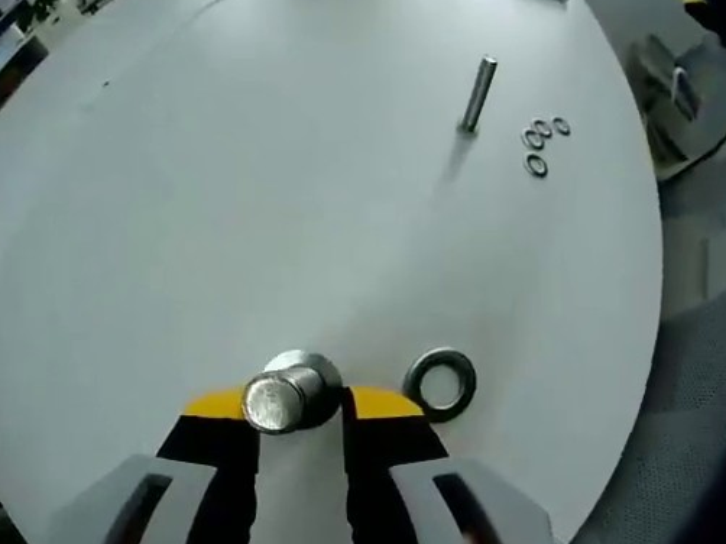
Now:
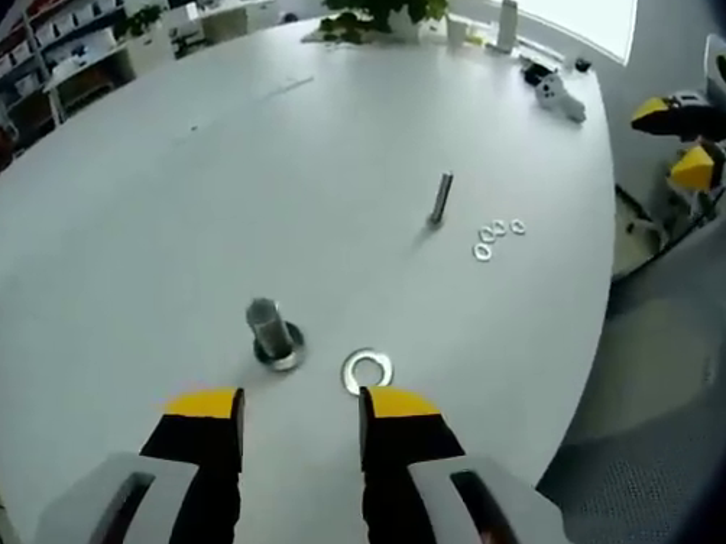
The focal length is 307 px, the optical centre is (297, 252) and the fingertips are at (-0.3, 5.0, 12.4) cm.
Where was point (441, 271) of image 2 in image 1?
[496, 195]
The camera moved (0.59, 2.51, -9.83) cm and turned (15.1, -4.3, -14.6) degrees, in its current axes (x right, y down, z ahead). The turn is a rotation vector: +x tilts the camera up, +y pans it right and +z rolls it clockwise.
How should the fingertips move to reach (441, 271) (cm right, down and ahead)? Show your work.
Same point in image 1: (496, 195)
Lens distortion: too large to triangulate
Estimated depth ≈ 24.3 cm
Right of the camera ≈ 12.4 cm
Down from the camera ≈ 1.6 cm
From the fingertips = (right, down, depth) − fingertips = (12.4, 1.6, 24.3) − (-0.3, 5.0, 12.4) = (12.7, -3.4, 11.9) cm
Between the fingers? no
